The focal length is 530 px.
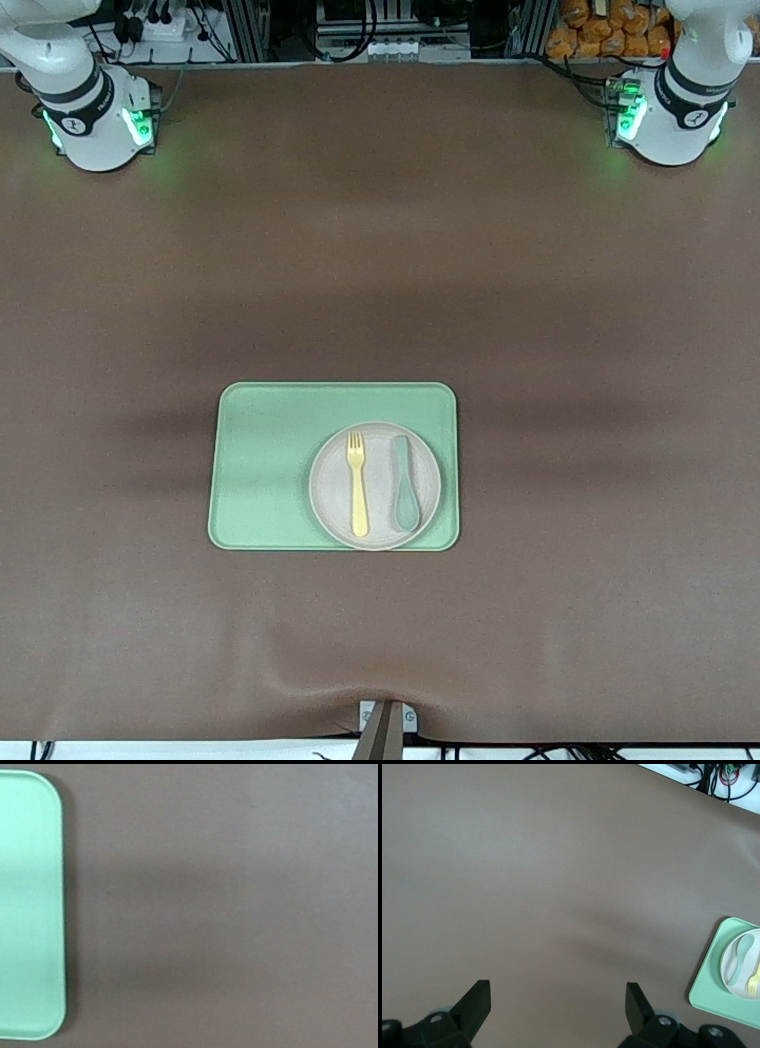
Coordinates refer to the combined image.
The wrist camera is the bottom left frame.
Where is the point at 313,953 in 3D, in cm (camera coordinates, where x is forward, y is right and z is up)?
(50.6, 12.3, -4.7)

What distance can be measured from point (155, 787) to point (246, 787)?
86 mm

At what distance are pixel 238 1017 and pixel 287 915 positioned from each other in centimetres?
11.5

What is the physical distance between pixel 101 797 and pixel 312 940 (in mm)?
244

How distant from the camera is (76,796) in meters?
0.52

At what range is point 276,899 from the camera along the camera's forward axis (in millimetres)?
505

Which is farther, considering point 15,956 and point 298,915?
point 15,956

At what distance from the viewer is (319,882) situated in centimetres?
49.6

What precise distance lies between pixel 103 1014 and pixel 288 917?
0.21m

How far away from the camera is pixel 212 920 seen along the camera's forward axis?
0.52 metres

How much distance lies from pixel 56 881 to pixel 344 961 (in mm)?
292

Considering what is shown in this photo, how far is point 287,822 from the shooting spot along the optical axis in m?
0.49

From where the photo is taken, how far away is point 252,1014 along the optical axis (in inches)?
20.61

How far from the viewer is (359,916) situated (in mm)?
494

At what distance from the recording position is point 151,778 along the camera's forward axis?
1.671 feet

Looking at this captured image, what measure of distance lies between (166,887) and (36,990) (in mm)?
171

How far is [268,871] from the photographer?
50.3cm

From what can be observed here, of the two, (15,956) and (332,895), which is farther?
(15,956)

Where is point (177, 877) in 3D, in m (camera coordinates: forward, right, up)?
(0.518, -0.010, 0.027)

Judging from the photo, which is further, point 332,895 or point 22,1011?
point 22,1011

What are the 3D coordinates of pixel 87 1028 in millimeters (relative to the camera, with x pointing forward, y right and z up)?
(552, -102, -126)
